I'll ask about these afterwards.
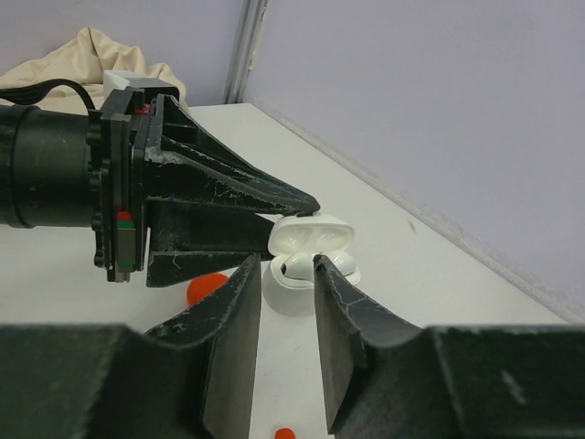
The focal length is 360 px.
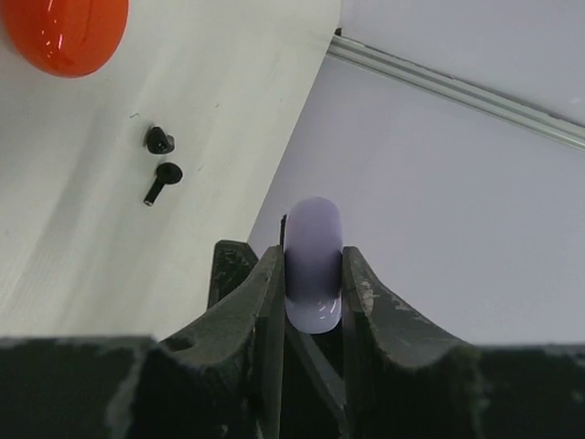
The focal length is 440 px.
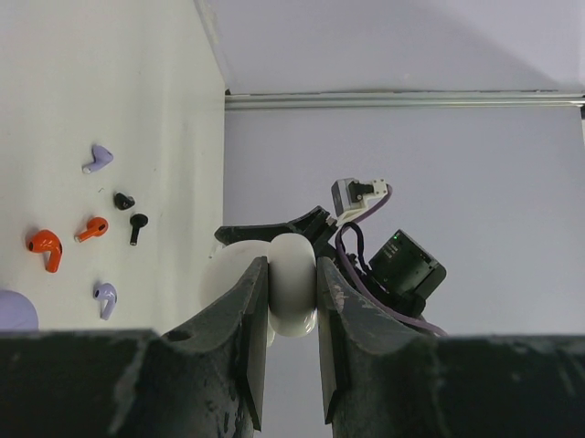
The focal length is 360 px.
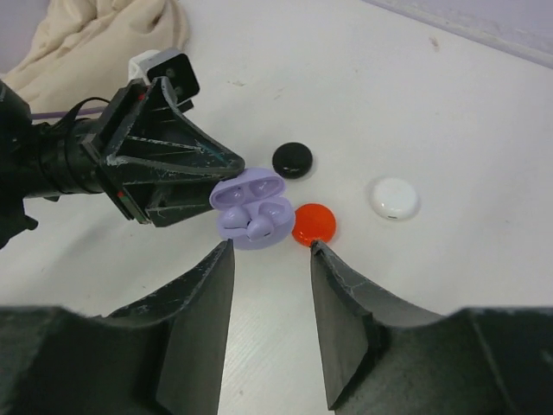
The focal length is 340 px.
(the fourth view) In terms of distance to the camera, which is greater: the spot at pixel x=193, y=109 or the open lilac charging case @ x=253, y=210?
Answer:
The spot at pixel x=193, y=109
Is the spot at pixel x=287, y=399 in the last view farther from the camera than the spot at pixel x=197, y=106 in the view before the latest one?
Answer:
No
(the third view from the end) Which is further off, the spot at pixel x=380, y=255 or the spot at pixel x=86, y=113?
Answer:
The spot at pixel x=380, y=255
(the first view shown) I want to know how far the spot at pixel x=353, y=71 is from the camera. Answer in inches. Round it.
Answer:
About 24 inches
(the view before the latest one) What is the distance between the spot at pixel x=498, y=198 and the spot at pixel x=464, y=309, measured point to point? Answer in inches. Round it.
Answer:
About 11 inches
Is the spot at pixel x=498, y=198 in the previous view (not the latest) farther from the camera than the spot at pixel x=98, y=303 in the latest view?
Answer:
Yes
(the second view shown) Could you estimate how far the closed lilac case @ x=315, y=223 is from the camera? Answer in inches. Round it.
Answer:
About 6 inches
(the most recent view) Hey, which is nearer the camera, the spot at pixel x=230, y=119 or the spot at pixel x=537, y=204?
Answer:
The spot at pixel x=537, y=204
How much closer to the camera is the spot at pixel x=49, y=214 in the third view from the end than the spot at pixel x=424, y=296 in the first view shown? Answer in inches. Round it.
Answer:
10 inches
